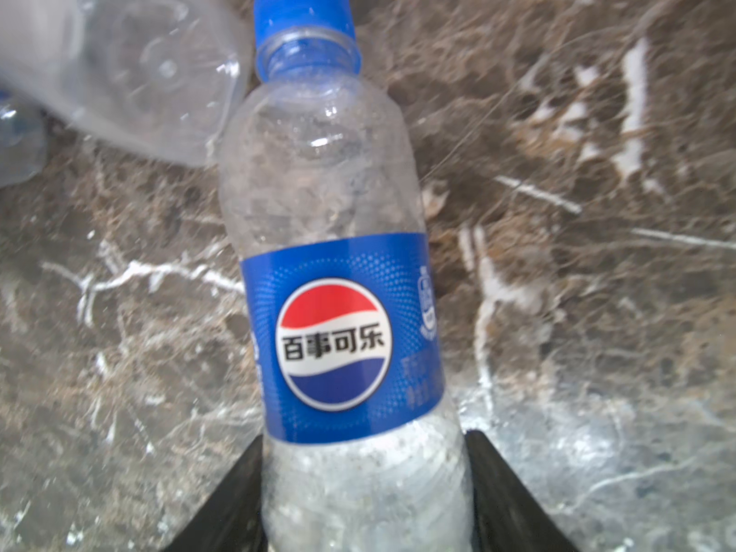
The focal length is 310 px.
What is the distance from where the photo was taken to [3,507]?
26.3cm

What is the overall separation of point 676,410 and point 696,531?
4.2 cm

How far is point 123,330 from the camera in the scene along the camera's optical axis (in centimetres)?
18.9

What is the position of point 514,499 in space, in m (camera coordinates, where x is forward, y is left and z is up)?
(0.066, -0.031, -0.045)

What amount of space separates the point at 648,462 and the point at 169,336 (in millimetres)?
226

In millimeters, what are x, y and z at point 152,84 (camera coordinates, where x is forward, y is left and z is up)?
(99, 69, 58)

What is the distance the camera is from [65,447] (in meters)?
0.224

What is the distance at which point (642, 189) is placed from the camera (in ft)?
0.331

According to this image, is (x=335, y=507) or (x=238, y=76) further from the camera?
(x=238, y=76)

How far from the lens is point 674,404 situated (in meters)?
0.106

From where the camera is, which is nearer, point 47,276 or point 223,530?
point 223,530

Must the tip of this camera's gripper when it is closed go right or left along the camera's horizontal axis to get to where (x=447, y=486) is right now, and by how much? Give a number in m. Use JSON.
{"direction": "right", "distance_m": 0.018}

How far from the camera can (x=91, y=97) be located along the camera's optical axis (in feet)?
0.294

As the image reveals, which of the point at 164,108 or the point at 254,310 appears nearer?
the point at 254,310

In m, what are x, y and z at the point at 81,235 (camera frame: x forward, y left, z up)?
(0.190, 0.176, 0.023)

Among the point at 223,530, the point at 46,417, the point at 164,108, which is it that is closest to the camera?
the point at 223,530

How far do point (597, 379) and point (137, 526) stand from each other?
11.15 inches

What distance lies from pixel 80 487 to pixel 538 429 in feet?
0.996

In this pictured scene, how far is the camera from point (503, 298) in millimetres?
118

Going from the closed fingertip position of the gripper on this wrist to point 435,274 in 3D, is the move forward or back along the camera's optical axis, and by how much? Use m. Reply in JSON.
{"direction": "forward", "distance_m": 0.031}

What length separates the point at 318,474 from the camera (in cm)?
6.8

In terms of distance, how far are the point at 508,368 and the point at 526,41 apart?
0.365 feet

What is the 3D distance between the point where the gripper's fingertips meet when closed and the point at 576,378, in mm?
81

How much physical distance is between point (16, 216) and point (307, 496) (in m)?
0.275

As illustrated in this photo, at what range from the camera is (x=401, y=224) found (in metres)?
0.072

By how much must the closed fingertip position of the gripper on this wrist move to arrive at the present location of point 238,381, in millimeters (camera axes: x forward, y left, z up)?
(70, 68, -3)

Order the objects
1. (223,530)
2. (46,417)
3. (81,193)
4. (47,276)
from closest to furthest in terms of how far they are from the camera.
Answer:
(223,530), (81,193), (47,276), (46,417)
